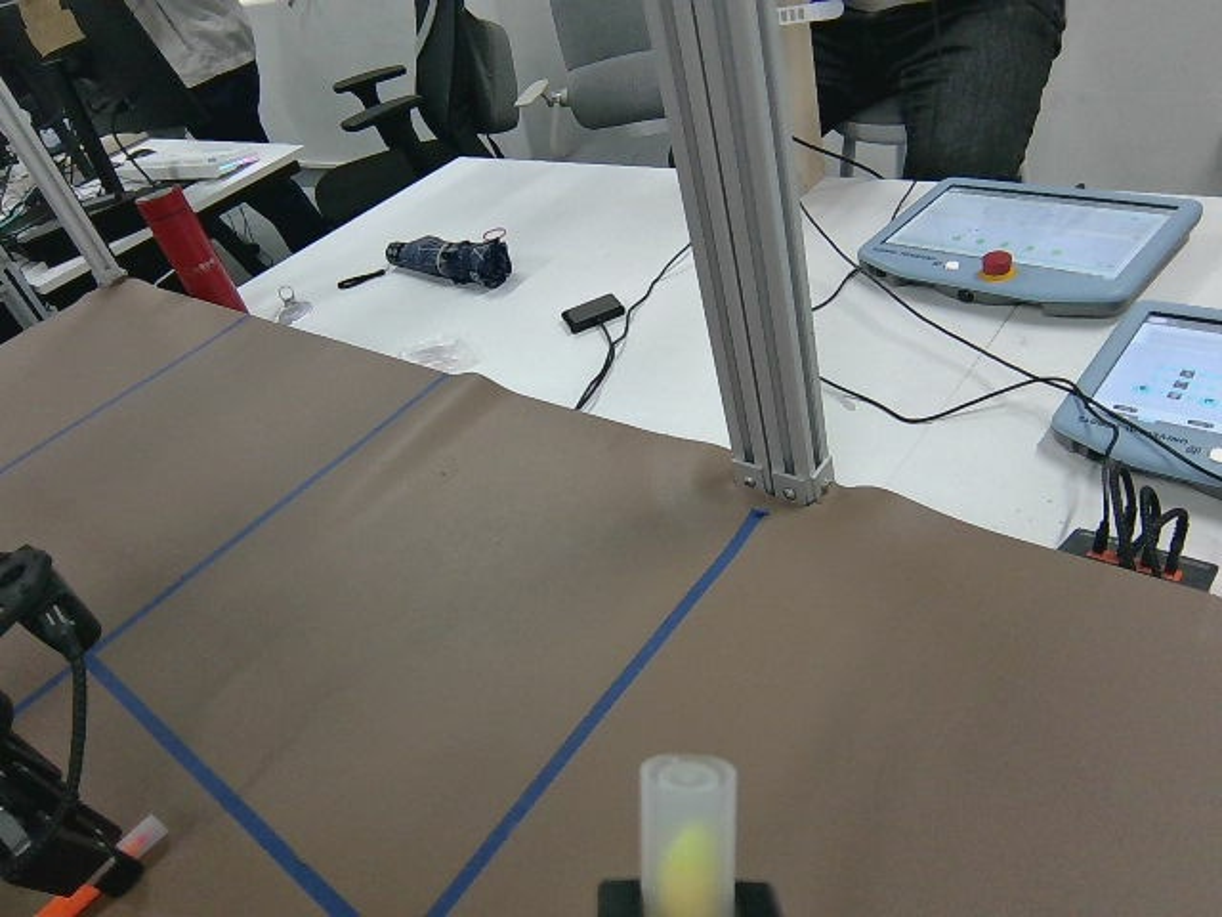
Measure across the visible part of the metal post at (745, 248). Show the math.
Physical size: about 6.4 cm
Opposite edges: (695, 258), (800, 238)
Apparent size = sqrt((800 - 695)^2 + (258 - 238)^2) = 107 px
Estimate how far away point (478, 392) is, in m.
0.836
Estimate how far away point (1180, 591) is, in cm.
49.3
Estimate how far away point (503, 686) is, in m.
0.561
